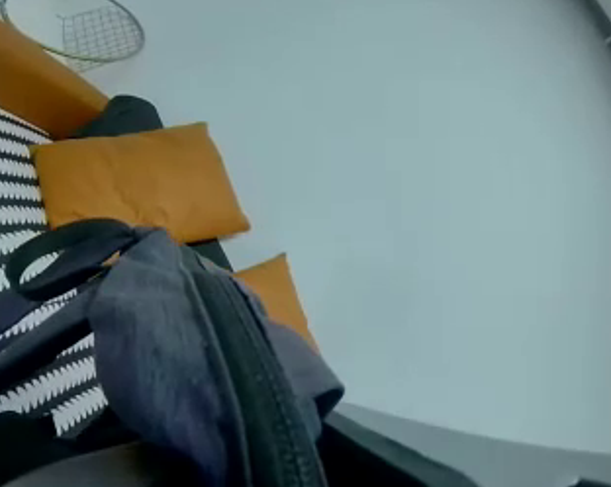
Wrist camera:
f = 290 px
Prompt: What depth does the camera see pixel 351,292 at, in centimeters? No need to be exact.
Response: Pixel 351,292 sits about 97 cm away.

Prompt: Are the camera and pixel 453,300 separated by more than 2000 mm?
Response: no

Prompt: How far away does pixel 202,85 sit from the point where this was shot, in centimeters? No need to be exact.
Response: Looks like 97 cm.

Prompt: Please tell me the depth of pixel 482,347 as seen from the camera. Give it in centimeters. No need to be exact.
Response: 98 cm, roughly.

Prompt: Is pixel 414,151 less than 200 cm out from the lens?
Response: yes

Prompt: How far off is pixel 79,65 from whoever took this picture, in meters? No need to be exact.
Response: I'd say 0.86 m.

